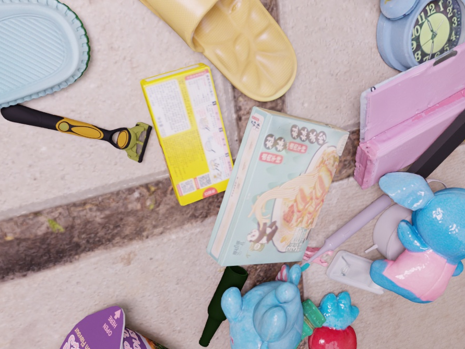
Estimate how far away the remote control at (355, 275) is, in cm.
77.0
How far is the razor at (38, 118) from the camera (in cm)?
49.8
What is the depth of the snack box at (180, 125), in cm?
55.1
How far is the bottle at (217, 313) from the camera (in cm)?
66.2
